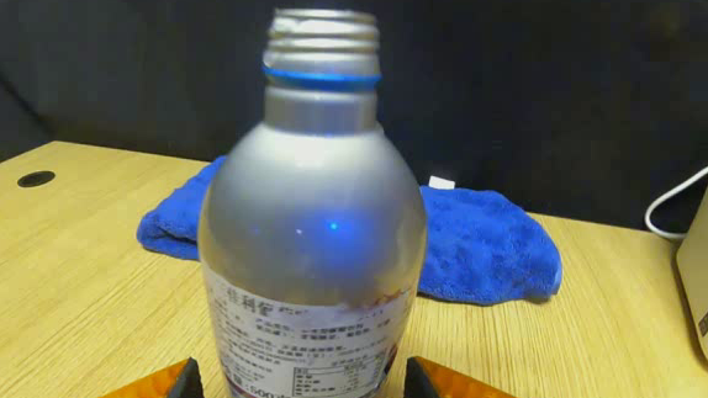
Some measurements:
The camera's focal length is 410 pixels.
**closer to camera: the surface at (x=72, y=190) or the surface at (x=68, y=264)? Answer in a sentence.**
The nearer one is the surface at (x=68, y=264).

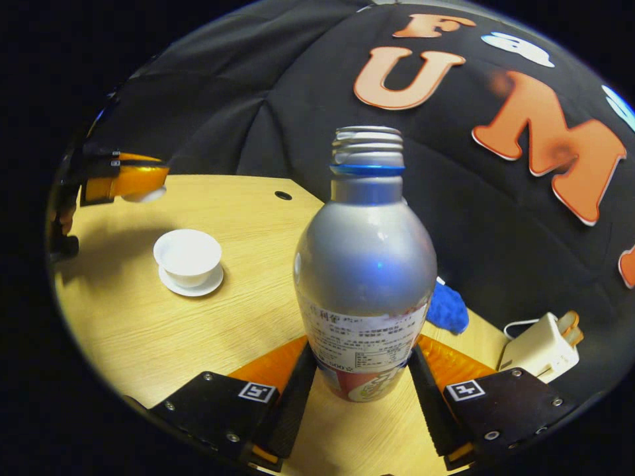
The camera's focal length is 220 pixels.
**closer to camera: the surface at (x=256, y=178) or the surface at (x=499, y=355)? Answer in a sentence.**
The nearer one is the surface at (x=499, y=355).

